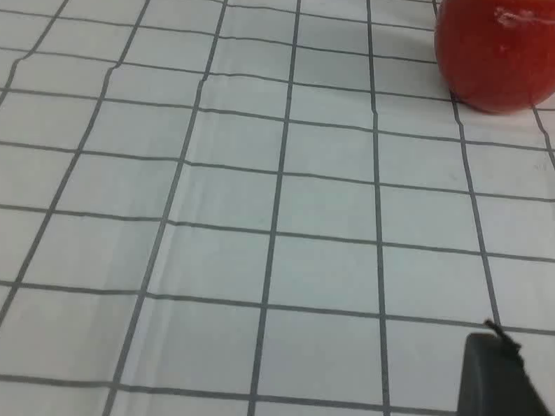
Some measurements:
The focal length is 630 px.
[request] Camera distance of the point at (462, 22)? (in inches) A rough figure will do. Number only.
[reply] 12
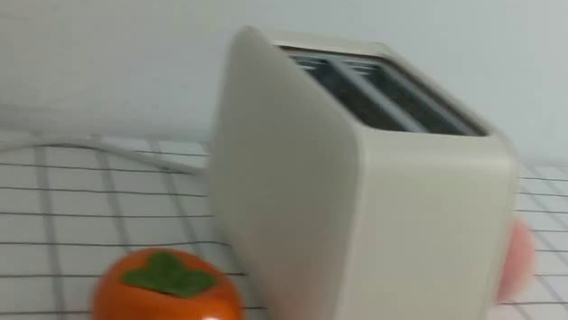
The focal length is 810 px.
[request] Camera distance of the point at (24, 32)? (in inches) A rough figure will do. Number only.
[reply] 29
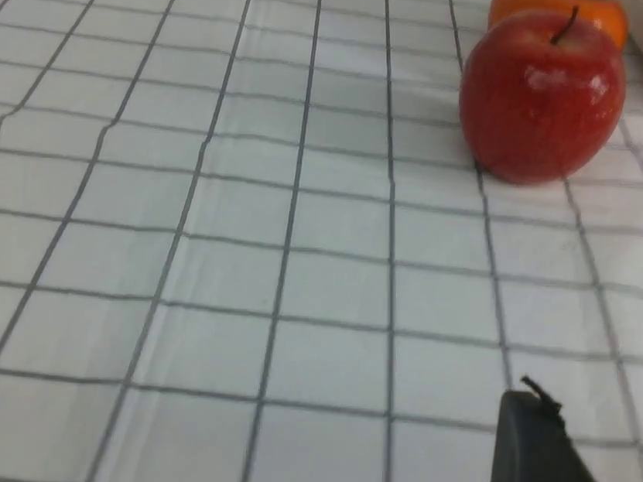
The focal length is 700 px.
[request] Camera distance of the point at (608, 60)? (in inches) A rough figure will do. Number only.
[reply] 13
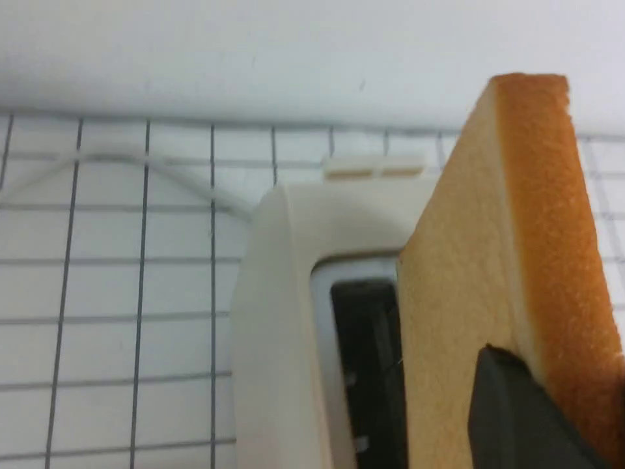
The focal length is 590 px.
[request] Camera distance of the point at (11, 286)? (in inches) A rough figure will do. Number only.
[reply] 15
